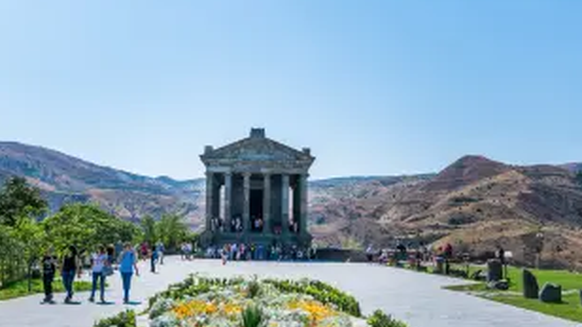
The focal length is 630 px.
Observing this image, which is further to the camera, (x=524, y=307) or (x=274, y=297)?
(x=524, y=307)

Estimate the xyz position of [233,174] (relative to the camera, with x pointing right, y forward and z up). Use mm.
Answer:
(-5797, 61460, -1226)

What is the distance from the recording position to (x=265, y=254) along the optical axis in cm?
5280

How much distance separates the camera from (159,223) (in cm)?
5748

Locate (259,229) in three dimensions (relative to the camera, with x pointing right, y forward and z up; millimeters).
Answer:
(-3210, 61831, -6666)

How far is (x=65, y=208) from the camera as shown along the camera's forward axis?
4140cm

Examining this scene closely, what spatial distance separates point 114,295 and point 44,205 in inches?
1470

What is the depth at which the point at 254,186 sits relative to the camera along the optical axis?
6646 cm

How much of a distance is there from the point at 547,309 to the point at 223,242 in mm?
39961

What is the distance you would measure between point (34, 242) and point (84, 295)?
824 cm

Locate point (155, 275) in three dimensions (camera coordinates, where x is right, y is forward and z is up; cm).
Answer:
(-693, 3132, -573)

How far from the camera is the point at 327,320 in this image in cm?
1263

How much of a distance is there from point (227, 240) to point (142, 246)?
1146 centimetres

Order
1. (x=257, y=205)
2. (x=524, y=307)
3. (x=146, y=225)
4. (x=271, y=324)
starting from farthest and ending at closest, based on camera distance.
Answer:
(x=257, y=205) → (x=146, y=225) → (x=524, y=307) → (x=271, y=324)

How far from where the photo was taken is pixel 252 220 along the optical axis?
64.8m

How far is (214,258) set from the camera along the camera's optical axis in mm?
50176

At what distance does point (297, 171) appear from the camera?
61.2m

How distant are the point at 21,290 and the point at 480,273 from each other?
66.6ft

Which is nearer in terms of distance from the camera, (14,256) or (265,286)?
(265,286)

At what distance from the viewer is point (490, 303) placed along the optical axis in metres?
20.0

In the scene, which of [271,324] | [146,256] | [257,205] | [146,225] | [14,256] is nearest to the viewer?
[271,324]

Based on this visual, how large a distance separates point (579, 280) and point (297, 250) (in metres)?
27.7

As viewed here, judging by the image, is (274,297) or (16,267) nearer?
(274,297)
